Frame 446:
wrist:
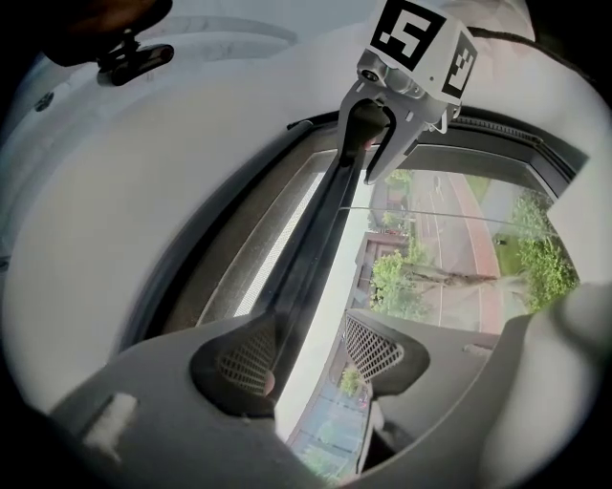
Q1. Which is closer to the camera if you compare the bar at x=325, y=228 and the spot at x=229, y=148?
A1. The bar at x=325, y=228

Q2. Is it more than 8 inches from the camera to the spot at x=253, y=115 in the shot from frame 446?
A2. Yes

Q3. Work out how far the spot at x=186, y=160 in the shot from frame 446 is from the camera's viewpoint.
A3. 8.4 inches

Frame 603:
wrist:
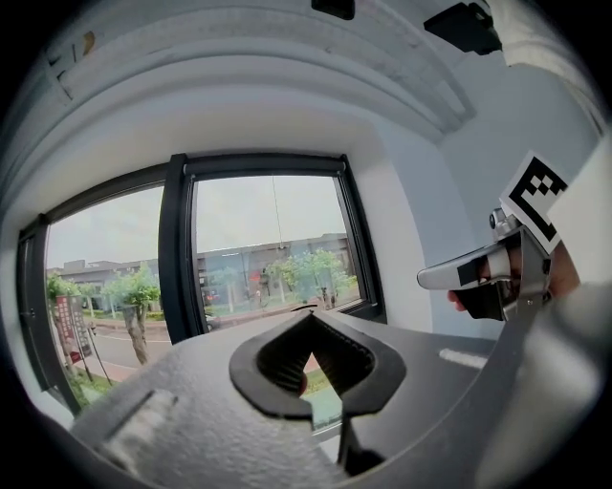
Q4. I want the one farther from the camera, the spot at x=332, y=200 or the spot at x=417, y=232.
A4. The spot at x=332, y=200

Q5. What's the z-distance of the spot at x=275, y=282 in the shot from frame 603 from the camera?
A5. 24.6 inches

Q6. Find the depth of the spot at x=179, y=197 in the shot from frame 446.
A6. 8.6 inches

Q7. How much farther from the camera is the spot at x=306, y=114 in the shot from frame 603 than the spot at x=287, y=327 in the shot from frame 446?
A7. 17.1 inches

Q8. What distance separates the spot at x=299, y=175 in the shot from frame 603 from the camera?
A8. 30.2 inches

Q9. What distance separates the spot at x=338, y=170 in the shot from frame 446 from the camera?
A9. 6.1 inches

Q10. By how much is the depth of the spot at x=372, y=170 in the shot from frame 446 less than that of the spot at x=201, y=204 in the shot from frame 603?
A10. 17.3 inches

